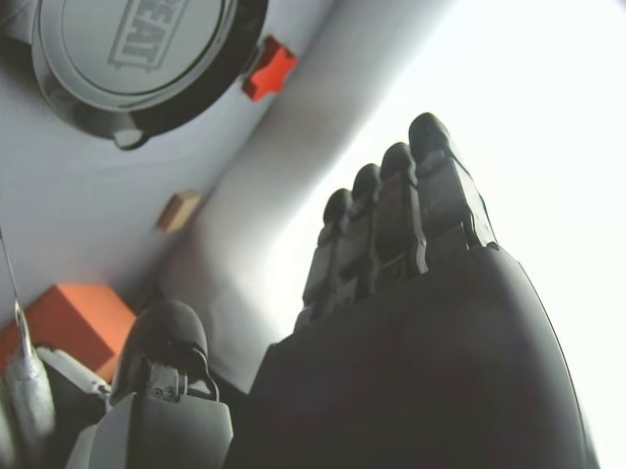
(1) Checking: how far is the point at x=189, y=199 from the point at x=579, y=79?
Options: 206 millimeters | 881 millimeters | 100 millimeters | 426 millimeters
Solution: 426 millimeters
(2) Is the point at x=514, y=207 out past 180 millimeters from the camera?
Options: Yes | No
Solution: Yes
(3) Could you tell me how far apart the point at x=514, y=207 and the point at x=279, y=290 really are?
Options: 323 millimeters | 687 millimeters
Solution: 323 millimeters
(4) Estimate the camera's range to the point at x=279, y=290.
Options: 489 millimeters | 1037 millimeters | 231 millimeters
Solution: 489 millimeters
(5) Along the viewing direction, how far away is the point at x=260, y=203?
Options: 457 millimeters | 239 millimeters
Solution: 457 millimeters
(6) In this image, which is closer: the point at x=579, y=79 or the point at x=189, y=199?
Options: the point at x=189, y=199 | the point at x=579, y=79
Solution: the point at x=579, y=79
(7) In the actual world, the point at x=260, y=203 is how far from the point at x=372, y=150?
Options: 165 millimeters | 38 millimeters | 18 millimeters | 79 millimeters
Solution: 165 millimeters
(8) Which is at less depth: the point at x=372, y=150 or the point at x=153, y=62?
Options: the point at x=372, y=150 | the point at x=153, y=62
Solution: the point at x=153, y=62
